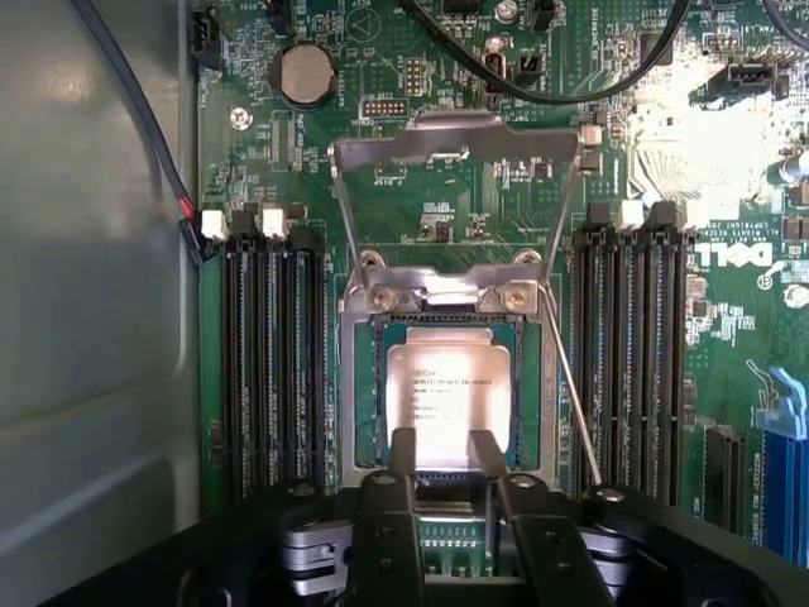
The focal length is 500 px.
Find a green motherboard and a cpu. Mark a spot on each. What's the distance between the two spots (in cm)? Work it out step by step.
Green motherboard: pixel (379, 190), depth ≈ 17.9 cm
Cpu: pixel (448, 392), depth ≈ 17.2 cm
Difference across the image ≈ 7.5 cm
Depth difference = 17.9 - 17.2 = 0.7 cm
Distance = sqrt(difference across the image^2 + depth difference^2) = sqrt(7.5^2 + 0.7^2) = 7.5 cm
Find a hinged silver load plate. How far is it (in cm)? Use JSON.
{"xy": [456, 134], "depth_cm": 11.4}
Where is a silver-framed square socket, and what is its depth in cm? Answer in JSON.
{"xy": [360, 380], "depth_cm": 18.0}
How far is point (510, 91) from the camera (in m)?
0.159
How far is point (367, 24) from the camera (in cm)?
17.8
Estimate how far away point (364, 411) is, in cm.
18.0
